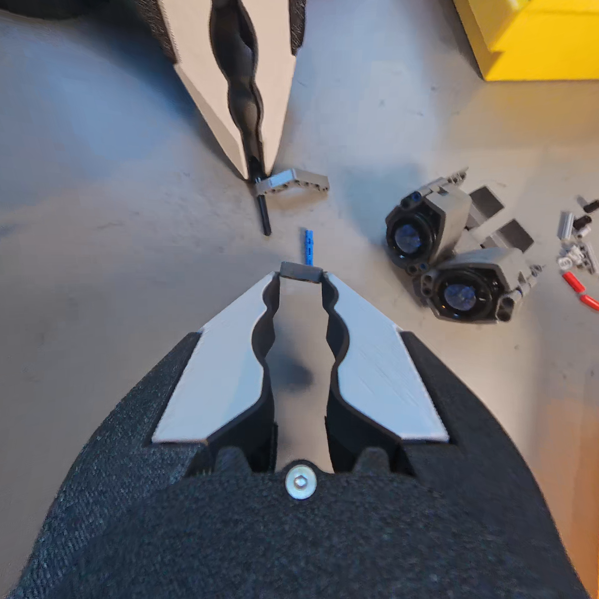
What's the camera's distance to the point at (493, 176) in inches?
8.3 inches.
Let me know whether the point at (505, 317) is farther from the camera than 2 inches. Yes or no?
Yes.
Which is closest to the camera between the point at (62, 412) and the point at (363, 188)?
The point at (62, 412).
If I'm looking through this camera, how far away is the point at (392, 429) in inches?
2.5 inches.
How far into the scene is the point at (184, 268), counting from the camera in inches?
6.7 inches.
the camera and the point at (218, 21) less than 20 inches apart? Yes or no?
Yes.
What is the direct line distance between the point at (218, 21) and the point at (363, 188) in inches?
6.8 inches.
